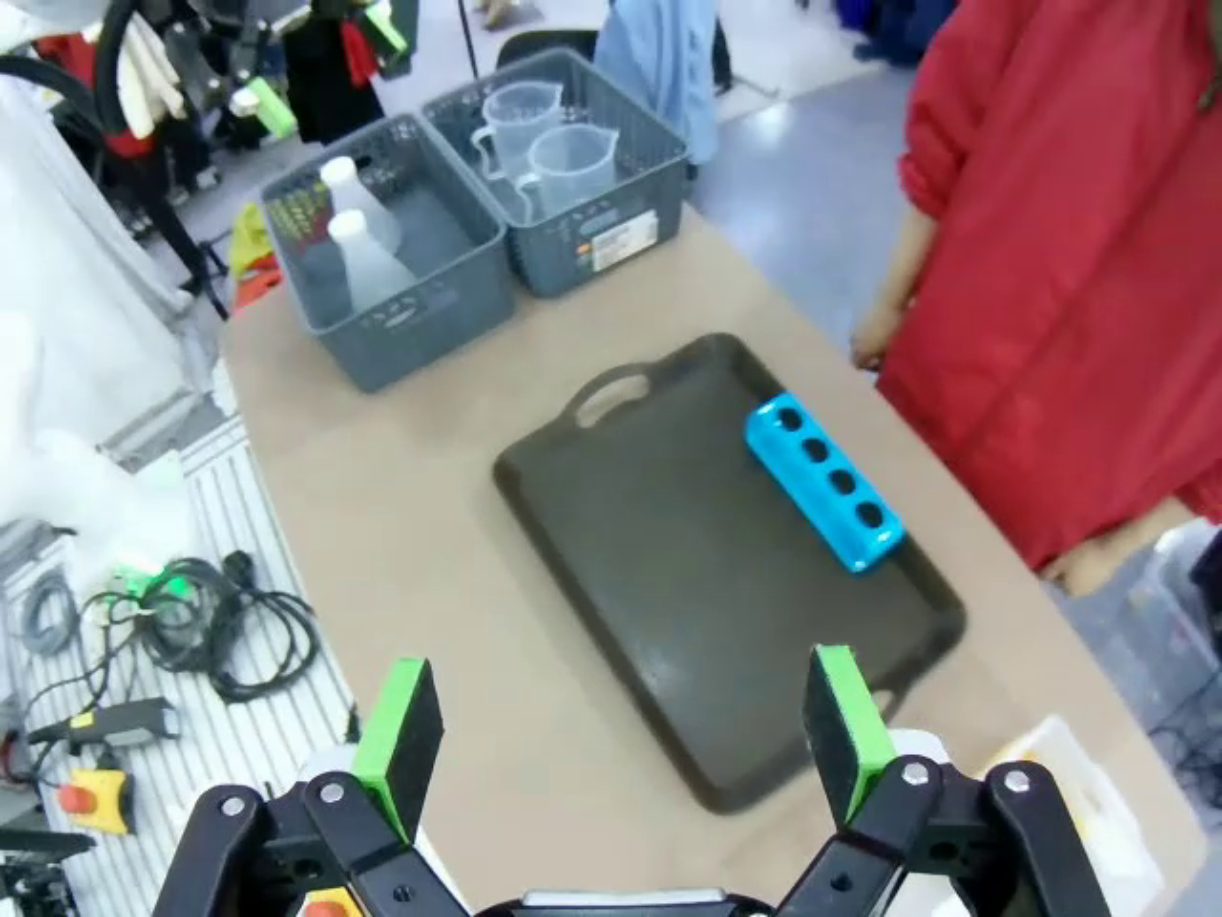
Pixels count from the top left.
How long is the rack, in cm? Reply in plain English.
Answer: Roughly 17.4 cm.
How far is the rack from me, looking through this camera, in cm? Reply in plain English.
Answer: About 58.0 cm.
